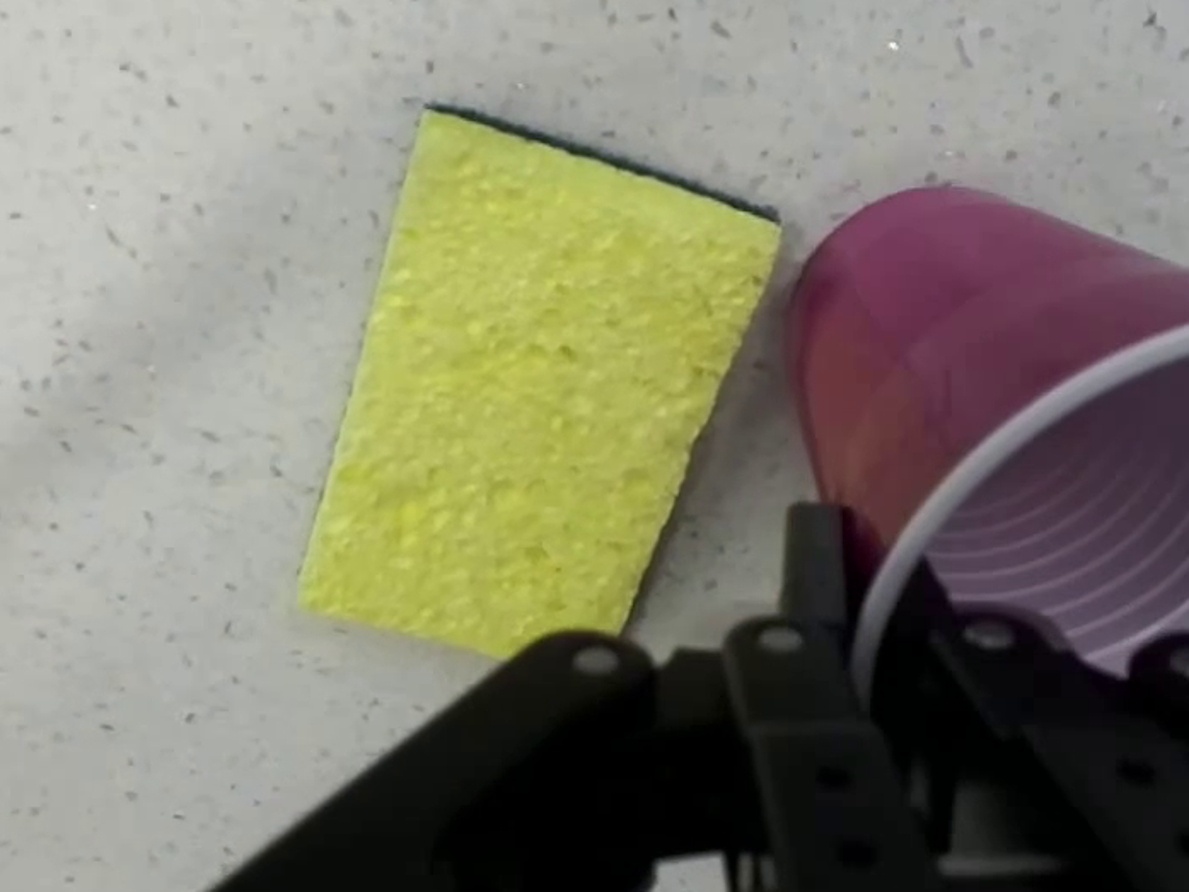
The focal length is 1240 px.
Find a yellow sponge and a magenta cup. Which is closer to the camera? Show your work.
Yellow sponge: at (570, 283), depth: about 23.0 cm
Magenta cup: at (1169, 451), depth: about 20.7 cm
Comparison: 20.7 < 23.0
Closer: magenta cup
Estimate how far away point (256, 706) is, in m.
0.299
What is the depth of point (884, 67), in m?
0.232
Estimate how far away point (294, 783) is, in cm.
31.0
